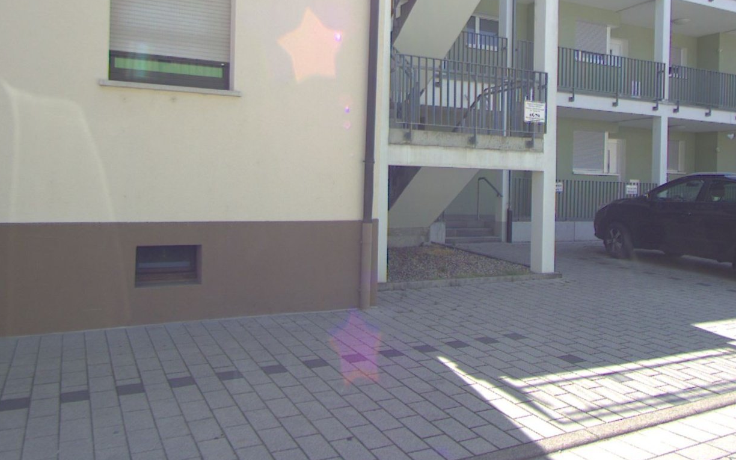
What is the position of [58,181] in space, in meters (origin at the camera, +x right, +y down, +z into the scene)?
(-2.85, -0.42, 5.38)

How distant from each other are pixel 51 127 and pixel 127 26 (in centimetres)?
120

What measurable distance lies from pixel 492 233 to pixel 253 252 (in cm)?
806

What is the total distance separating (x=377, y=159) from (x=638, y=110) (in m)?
11.1

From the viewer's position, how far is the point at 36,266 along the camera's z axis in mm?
5320

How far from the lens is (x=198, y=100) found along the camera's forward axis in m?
5.84

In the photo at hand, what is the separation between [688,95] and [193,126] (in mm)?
18639

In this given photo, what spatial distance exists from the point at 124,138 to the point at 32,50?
1.06m

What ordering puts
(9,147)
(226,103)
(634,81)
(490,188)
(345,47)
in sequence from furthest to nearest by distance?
(634,81)
(490,188)
(345,47)
(226,103)
(9,147)

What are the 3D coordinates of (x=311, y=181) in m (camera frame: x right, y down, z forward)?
(-0.63, -0.52, 6.51)

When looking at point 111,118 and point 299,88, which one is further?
point 299,88

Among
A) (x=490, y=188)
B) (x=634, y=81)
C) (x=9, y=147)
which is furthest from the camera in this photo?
(x=634, y=81)

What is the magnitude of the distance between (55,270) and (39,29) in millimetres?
2087

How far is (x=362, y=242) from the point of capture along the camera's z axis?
6.75m

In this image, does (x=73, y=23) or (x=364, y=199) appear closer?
(x=73, y=23)

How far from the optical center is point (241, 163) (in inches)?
241

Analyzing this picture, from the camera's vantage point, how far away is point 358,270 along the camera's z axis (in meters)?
6.77

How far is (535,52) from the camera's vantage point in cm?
906

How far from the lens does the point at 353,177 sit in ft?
22.1

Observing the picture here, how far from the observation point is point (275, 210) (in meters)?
6.33

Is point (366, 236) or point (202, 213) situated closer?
point (202, 213)

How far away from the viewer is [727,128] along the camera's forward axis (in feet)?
54.5

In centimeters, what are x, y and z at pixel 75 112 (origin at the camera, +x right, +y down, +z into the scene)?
(-270, -105, 535)
